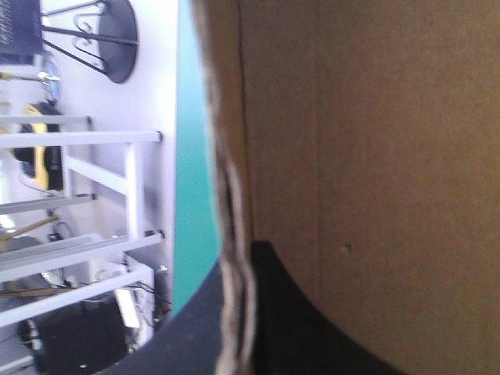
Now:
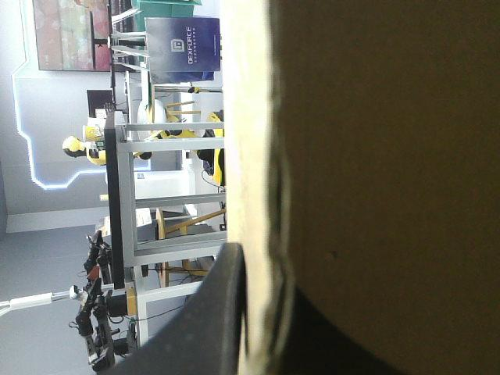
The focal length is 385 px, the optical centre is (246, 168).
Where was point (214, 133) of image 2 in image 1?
[37, 129]
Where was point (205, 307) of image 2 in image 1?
on the gripper
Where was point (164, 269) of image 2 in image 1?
out of view
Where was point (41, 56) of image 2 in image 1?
out of view
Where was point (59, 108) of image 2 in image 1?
out of view
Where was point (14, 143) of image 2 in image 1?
out of view
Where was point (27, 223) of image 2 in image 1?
out of view
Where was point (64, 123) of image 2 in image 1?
out of view
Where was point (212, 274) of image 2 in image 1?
on the gripper
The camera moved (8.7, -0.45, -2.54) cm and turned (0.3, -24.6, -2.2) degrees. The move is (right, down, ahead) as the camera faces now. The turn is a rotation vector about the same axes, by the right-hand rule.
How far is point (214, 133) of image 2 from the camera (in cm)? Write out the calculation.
Same point in image 1: (37, 129)
Lens distortion: small
With the camera's turn undone = (37, 129) rotated by (-0.3, 24.6, 2.2) degrees = (221, 131)
Parallax in x = 221 − 214 = 7 px, too small to triangulate
Depth by eye ≈ 371.8 cm
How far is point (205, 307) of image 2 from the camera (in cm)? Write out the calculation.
Same point in image 1: it moves with the camera, so can't triangulate
Depth by eye ≈ 8.0 cm
